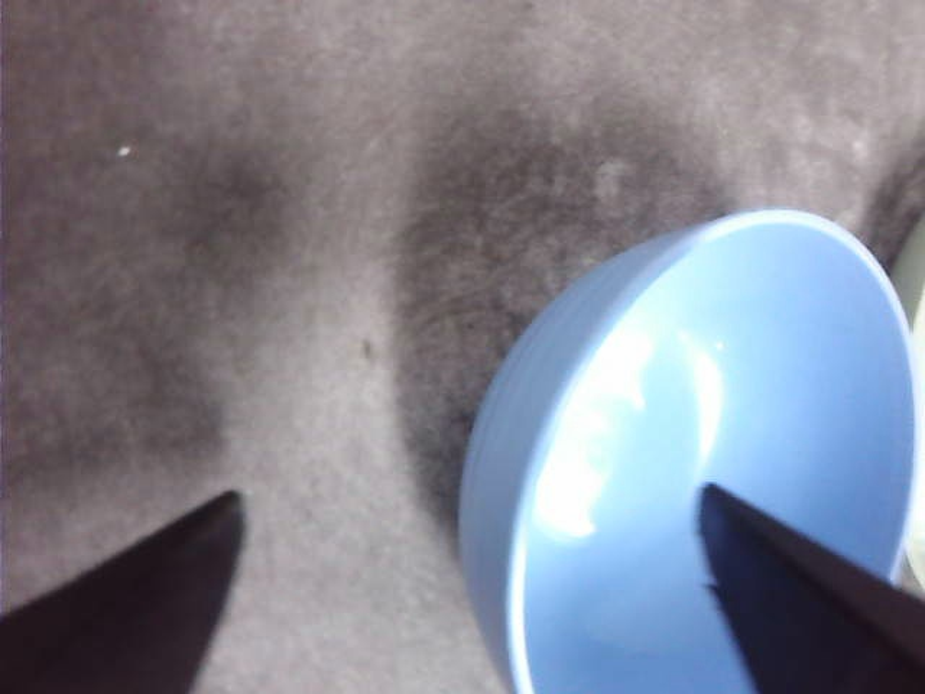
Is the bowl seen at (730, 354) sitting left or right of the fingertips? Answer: right
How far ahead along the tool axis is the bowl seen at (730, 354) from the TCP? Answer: approximately 7 cm
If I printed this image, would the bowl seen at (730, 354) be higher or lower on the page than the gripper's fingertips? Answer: higher
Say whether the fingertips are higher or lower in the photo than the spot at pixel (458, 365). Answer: lower
